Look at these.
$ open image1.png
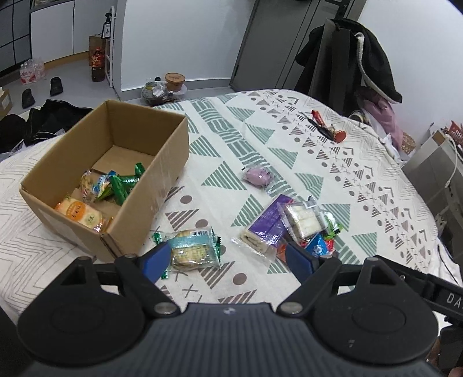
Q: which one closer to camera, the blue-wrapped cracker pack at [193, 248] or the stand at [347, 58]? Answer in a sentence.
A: That would be the blue-wrapped cracker pack.
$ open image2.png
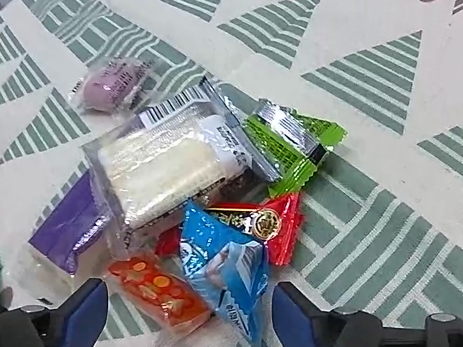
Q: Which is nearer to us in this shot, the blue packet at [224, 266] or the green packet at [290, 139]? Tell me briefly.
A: Going with the blue packet.
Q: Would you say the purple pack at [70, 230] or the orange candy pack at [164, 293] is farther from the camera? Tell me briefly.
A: The purple pack, I'd say.
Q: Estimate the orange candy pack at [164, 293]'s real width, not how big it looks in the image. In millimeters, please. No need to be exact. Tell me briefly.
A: The orange candy pack at [164, 293]: about 21 millimetres.
